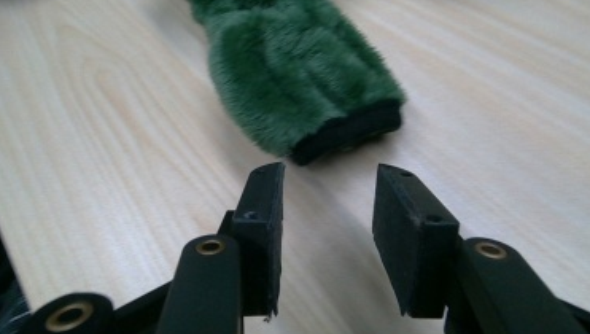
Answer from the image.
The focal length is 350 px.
**Question:** Find the garment and give the pixel.
**Answer:** 301,78

